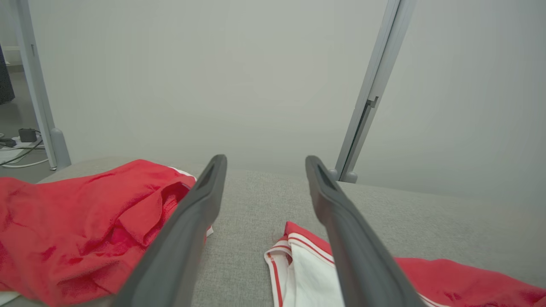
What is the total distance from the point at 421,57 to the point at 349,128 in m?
0.27

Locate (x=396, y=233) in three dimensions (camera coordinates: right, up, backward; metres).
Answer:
(0.176, -0.120, -0.296)

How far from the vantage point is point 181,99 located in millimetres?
634

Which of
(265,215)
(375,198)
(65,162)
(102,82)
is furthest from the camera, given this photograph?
(65,162)

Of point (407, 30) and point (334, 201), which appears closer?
point (334, 201)

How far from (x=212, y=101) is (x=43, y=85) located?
1.812 ft

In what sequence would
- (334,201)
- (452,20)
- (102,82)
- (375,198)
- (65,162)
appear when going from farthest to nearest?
(65,162) → (102,82) → (452,20) → (375,198) → (334,201)

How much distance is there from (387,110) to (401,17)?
0.25 m

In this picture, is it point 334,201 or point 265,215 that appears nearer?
point 334,201

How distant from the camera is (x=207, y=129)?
673mm

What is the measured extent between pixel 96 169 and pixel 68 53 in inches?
19.20

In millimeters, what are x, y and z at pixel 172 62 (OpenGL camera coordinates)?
(-285, 248, -589)

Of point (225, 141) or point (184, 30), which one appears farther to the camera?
point (225, 141)

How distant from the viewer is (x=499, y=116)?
0.61 m

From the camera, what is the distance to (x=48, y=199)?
0.753 feet

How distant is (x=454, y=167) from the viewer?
696mm

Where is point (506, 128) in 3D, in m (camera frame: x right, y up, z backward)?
(0.741, 0.069, -0.628)

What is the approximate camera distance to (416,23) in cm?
53.2

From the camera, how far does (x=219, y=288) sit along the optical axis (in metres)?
0.20

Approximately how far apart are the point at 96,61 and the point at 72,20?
0.386 ft

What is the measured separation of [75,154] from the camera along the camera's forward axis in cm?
73.1

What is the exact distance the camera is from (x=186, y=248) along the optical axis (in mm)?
65

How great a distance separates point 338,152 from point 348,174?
9.4cm
